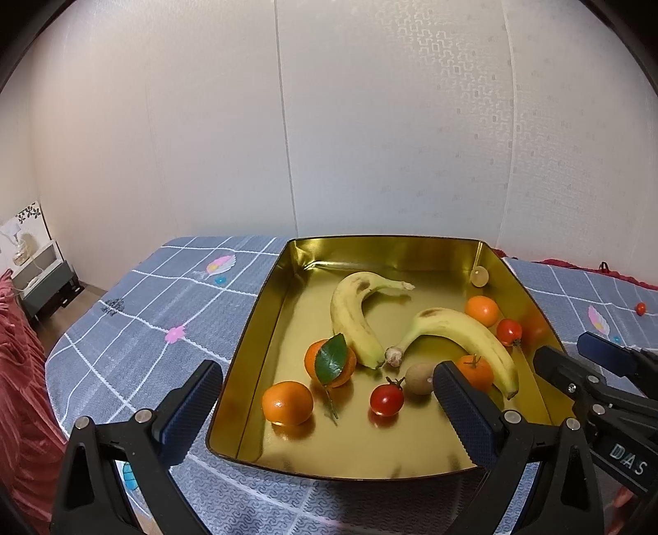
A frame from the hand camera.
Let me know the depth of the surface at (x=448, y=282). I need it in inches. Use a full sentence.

The camera is separated from the surface at (x=448, y=282) by 12.2 inches.

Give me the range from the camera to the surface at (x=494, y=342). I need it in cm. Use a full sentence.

Seen from the camera, the surface at (x=494, y=342) lies at a depth of 18.2 centimetres.

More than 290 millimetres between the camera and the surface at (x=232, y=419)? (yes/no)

no

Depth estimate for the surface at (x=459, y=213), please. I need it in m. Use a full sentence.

Seen from the camera, the surface at (x=459, y=213) lies at a depth of 0.379 metres.

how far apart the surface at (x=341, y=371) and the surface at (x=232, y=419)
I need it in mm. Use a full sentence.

In the real scene, the surface at (x=341, y=371) and the surface at (x=232, y=419) are separated by 87 millimetres, point to point.

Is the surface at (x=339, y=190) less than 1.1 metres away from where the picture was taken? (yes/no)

yes

